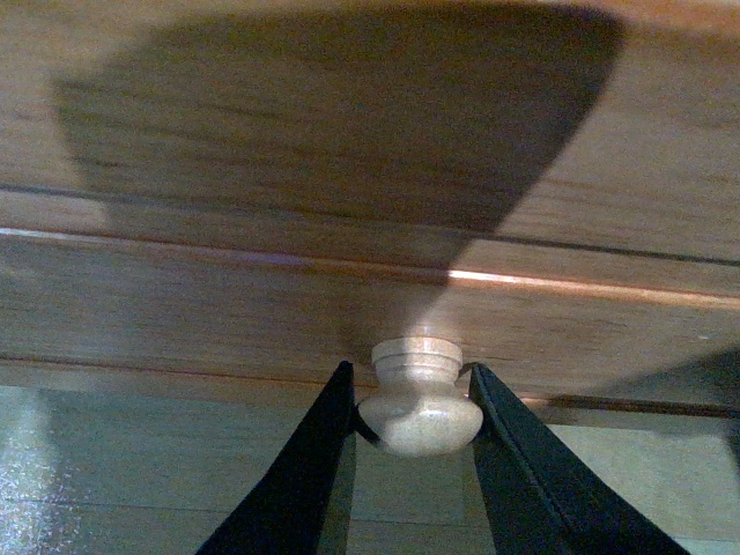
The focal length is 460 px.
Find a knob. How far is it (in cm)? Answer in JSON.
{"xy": [417, 400], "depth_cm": 7.7}
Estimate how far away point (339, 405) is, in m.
0.082
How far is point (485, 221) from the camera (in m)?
0.060
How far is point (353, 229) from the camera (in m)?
0.062
